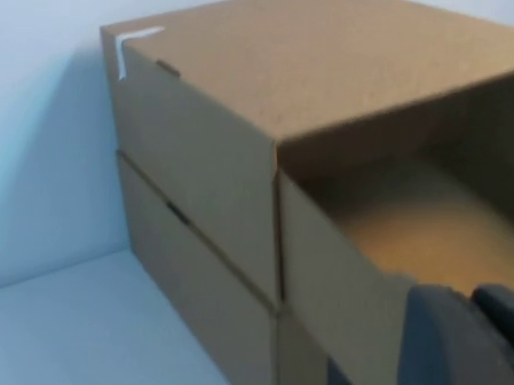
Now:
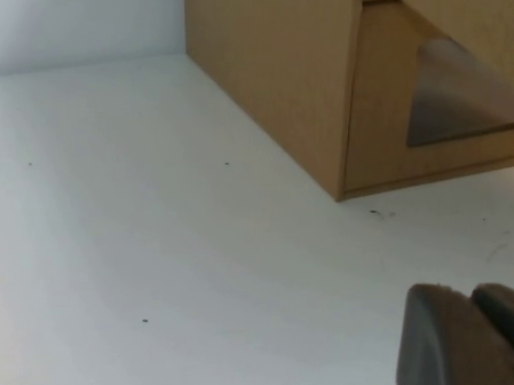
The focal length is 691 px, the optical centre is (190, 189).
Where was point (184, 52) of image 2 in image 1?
[130, 249]
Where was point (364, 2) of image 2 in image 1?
[278, 316]
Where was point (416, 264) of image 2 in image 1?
out of view
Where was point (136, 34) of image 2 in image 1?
[87, 245]
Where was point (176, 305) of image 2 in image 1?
out of view
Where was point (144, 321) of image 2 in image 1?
out of view
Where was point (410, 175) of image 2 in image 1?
out of view
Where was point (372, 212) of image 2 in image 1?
out of view
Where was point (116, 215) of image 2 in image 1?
out of view
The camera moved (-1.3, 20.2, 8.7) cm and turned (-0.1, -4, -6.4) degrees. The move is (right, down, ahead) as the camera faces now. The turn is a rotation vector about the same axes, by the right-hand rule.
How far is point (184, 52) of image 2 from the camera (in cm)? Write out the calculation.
Same point in image 1: (130, 249)
Lens distortion: small
With the camera's turn undone = (130, 249) rotated by (0.1, 4, 6.4) degrees = (172, 243)
Disparity in y = 243 - 52 = 191 px
Pixels from centre = 243 - 189 = 54 px
Depth = (focal length * move down - pixels from centre * move ahead) / disparity = (691 * 20.2 - 54 * 8.7) / 191 = (13958.2 - 469.8) / 191 = 13488.4 / 191 = 70.6 cm
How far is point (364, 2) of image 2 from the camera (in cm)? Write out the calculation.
Same point in image 1: (278, 316)
Lens distortion: small
With the camera's turn undone = (278, 316) rotated by (0.1, 4, 6.4) degrees = (313, 328)
Disparity in y = 328 - 2 = 326 px
Pixels from centre = 328 - 189 = 139 px
Depth = (focal length * move down - pixels from centre * move ahead) / disparity = (691 * 20.2 - 139 * 8.7) / 326 = (13958.2 - 1209.3) / 326 = 12748.9 / 326 = 39.1 cm
